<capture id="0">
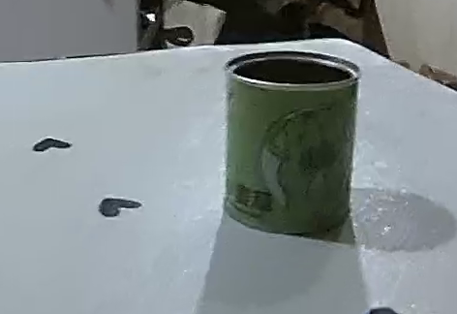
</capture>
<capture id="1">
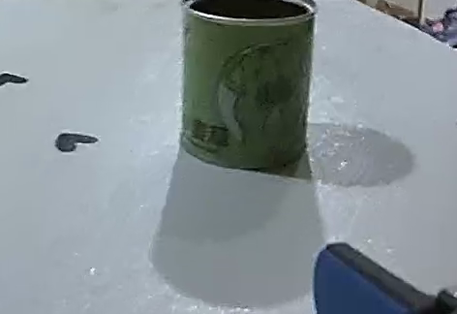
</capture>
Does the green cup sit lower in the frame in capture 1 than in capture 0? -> No
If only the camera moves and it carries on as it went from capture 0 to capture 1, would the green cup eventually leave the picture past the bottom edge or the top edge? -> The top edge
